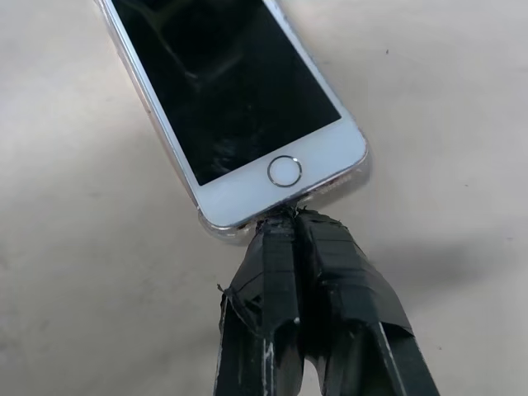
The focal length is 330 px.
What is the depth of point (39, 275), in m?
0.11
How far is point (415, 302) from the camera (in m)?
0.10
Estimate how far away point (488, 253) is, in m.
0.10
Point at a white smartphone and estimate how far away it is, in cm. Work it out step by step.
Location: (253, 127)
Edges: (152, 121), (303, 48)
Size in the image = √((303 − 152)² + (121 − 48)²) = 168 px
True size ≈ 5.9 cm
Distance = focal length × true size / size in the image = 330 × 5.9 / 168 = 11.6 cm
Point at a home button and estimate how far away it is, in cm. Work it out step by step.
Location: (285, 169)
Edges: (267, 171), (301, 171)
Size in the image = 301 − 267 = 34 px
True size ≈ 1.1 cm
Distance = focal length × true size / size in the image = 330 × 1.1 / 34 = 10.7 cm
